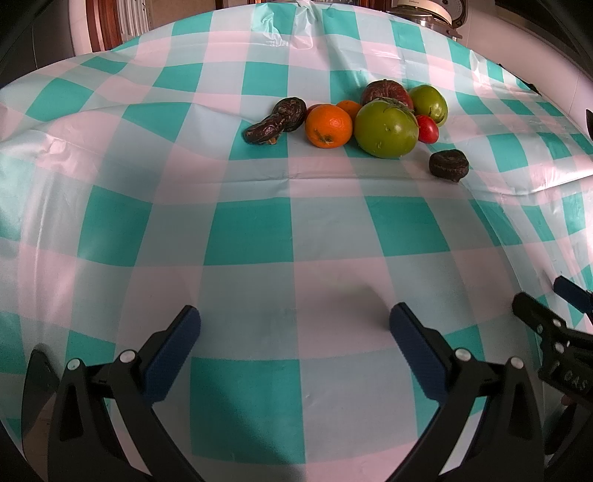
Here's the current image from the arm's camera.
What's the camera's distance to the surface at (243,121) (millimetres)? The camera is 216 mm from the surface at (243,121).
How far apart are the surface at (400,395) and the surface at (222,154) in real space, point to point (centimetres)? Around 23.6 cm, point to point.
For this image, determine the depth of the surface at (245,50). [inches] Approximately 8.6 in.
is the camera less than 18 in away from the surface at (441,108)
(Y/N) Y
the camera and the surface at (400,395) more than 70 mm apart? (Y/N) Y
